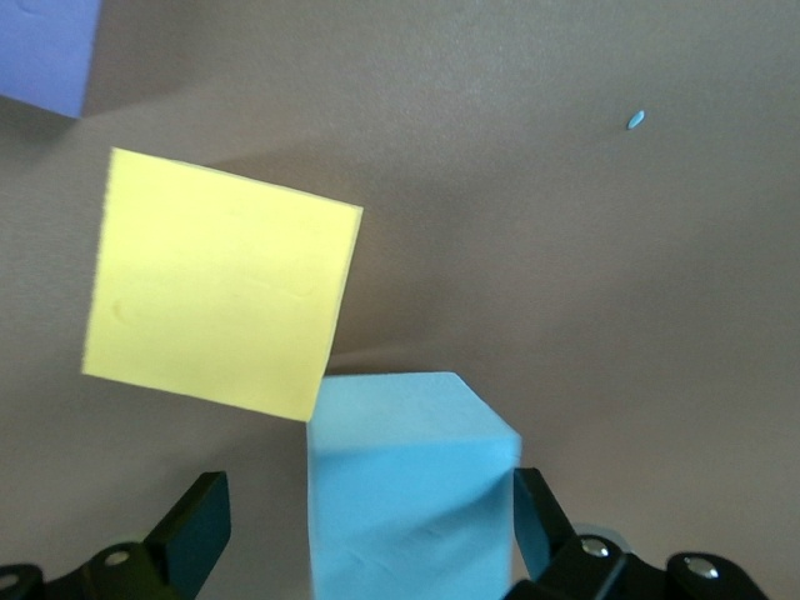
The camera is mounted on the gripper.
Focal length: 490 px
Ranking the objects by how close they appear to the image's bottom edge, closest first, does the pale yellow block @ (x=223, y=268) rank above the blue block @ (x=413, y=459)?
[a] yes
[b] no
b
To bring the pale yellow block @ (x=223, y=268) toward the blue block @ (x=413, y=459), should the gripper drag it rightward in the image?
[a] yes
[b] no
a
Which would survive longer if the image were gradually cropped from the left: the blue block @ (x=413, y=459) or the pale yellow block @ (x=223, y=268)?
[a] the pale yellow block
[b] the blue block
b
